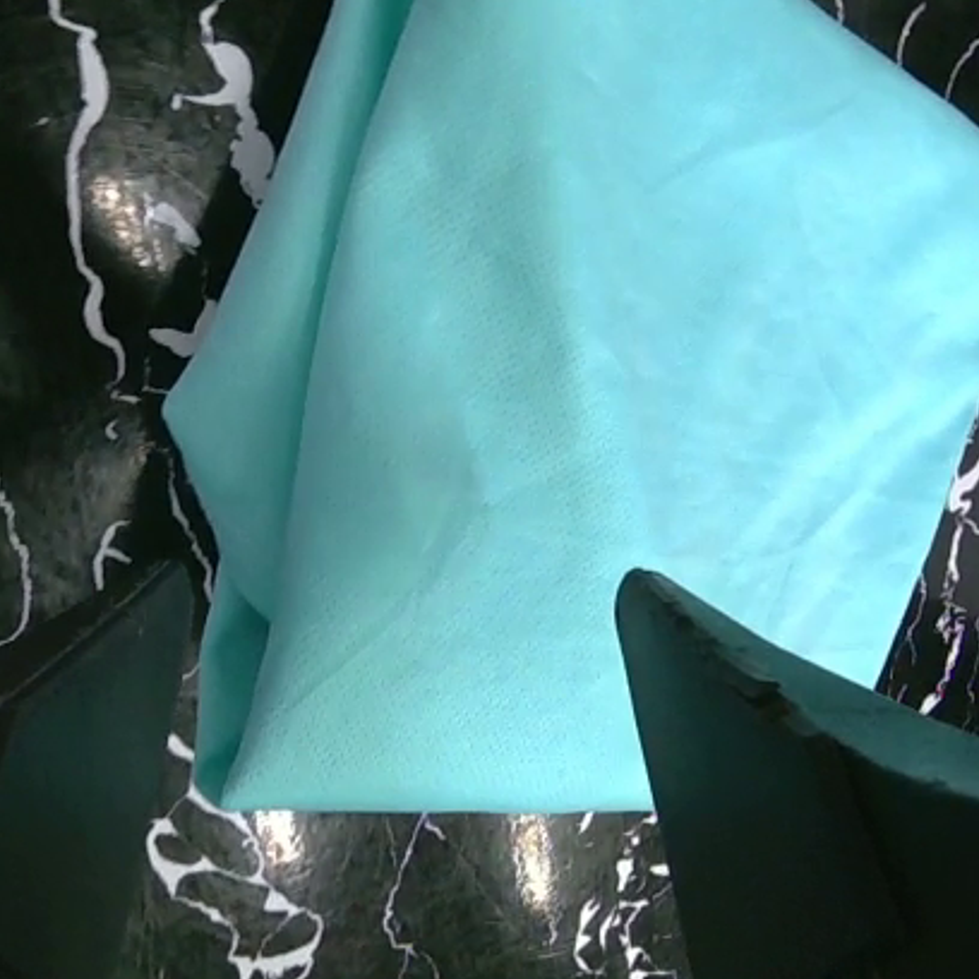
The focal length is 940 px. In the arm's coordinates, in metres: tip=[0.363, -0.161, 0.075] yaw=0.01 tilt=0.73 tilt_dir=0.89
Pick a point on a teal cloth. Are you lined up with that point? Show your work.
Teal cloth: at (622, 277)
Going straight down, the gripper lands at: (363, 565)
Error right in the picture ≈ 0.058 m
Error up in the picture ≈ 0.045 m
Picture right, in the arm's axes = (cos(yaw), sin(yaw)) = (cos(0.01), sin(0.01)) = (1.000, 0.010)
Picture up, in the arm's axes = (-sin(yaw), cos(yaw)) = (-0.010, 1.000)
Move = error right × picture right + error up × picture up = 0.058 × (1.000, 0.010) + 0.045 × (-0.010, 1.000) = (0.058, 0.046) m
Target = tip + move = (0.363, -0.161) + (0.058, 0.046) = (0.421, -0.115) m
Length of the move = √(0.058² + 0.046²) = 0.074 m
Lined up (within 0.02 m)? 0.074 ≥ 0.02, so no
